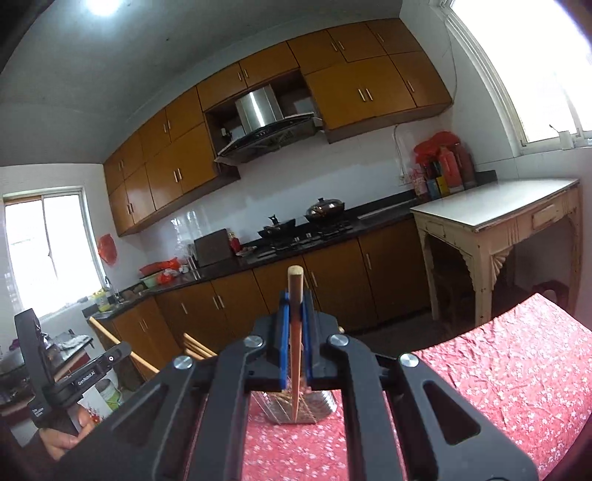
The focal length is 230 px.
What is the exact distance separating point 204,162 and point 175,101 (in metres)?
0.796

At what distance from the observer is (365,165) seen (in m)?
1.859

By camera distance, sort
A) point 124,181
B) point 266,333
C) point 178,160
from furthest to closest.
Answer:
point 124,181, point 178,160, point 266,333

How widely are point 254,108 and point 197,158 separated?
64.0 centimetres

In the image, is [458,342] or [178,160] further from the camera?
[178,160]

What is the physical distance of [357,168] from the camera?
187.8 cm

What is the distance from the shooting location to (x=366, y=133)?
180.2cm

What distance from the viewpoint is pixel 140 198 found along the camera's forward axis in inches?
76.47

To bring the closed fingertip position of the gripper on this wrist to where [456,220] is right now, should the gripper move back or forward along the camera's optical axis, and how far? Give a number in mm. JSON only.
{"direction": "forward", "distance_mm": 531}

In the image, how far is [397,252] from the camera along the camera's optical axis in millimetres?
1391

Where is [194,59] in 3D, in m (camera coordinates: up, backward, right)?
(1.755, -1.495, -0.970)

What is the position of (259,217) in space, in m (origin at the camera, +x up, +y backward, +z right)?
(0.224, -2.126, -0.337)

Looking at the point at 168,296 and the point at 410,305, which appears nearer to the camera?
the point at 410,305

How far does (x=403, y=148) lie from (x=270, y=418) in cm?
210.4

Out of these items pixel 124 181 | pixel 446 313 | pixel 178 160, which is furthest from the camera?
pixel 124 181

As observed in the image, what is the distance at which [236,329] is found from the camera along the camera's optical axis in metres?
1.735

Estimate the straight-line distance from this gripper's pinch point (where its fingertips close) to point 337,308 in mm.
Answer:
1508

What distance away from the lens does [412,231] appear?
134.3 cm

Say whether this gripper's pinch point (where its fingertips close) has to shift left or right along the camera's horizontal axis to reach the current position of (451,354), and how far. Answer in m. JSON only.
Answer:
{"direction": "right", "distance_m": 0.339}

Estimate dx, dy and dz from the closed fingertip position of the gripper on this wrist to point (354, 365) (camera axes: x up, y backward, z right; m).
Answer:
(-0.004, 0.065, 0.018)

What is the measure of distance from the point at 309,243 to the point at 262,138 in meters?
0.852

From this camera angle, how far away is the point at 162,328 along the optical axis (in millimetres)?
1842

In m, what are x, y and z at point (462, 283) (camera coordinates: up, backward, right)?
(-0.210, -0.904, 0.842)

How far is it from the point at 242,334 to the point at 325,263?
36.35 inches

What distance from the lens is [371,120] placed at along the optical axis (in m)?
1.493

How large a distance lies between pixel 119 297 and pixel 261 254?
169.7 cm

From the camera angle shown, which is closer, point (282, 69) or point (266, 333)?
point (266, 333)
